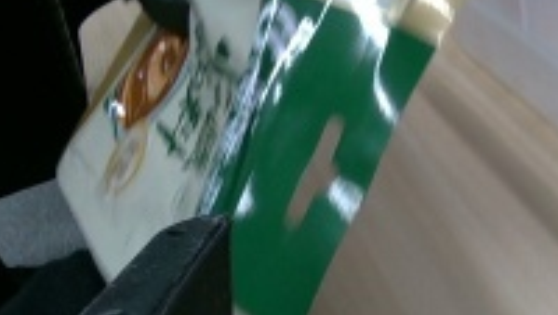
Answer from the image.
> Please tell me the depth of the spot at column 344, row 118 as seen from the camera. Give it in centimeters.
12.9
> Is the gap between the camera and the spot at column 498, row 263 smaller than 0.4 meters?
yep
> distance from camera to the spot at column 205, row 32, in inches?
7.1
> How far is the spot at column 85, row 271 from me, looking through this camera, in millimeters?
361
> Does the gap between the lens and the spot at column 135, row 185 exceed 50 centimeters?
nope
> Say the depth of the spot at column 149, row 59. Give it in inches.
8.8
